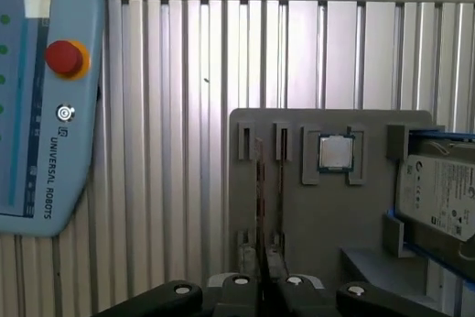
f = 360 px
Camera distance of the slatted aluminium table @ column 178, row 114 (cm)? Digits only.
36.9
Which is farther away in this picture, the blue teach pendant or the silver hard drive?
blue teach pendant
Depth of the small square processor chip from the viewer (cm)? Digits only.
35.4
